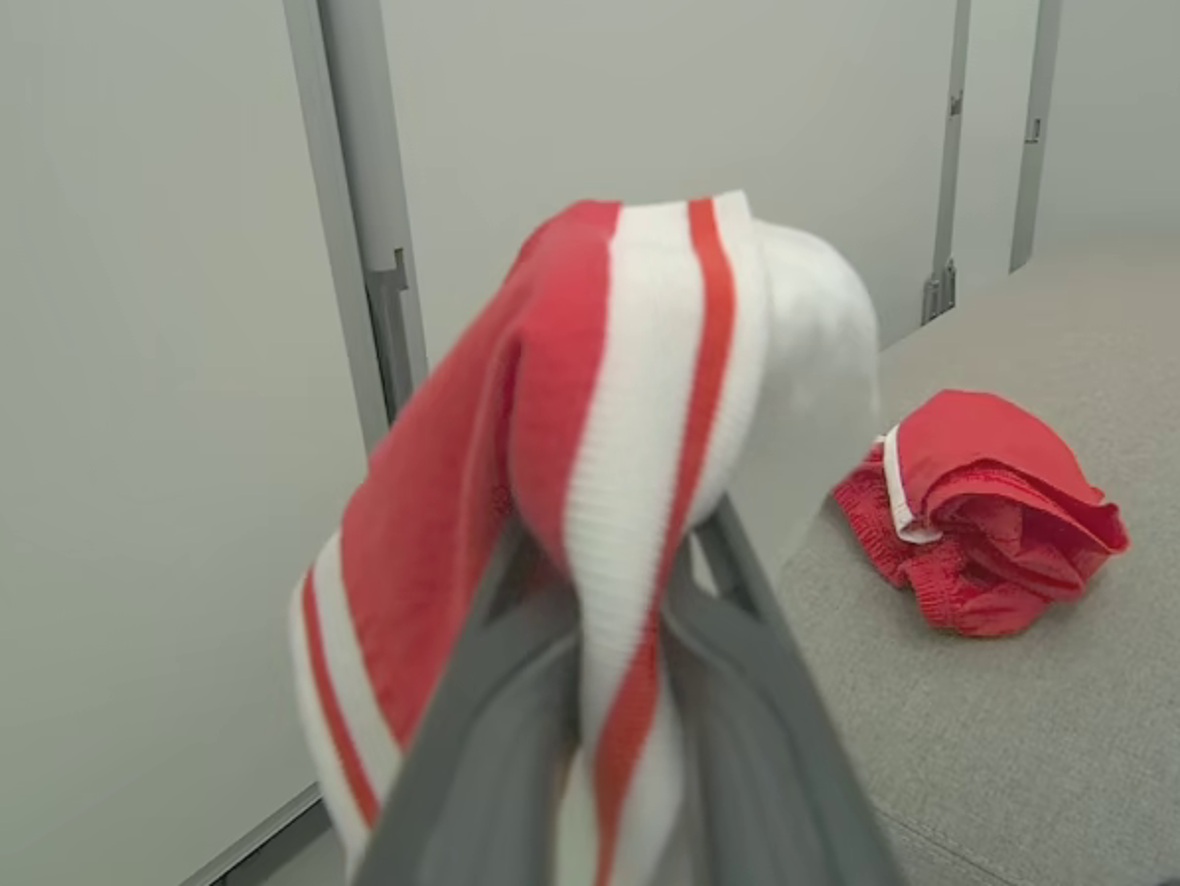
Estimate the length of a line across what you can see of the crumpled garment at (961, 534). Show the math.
Real size ≈ 11.9 cm
Edges: (905, 590), (1059, 437)
Apparent size = √((1059 − 905)² + (590 − 437)²) = 217 px
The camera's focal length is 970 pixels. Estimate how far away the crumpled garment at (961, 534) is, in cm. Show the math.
Depth = focal length × real size ÷ apparent size = 970 × 11.9 ÷ 217 = 53.2 cm
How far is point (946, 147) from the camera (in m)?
1.52
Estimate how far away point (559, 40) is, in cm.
83.2
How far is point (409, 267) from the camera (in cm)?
76.9
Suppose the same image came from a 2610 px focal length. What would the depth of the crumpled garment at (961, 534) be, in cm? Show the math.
Depth = focal length × real size ÷ apparent size = 2610 × 11.9 ÷ 217 = 143.1 cm
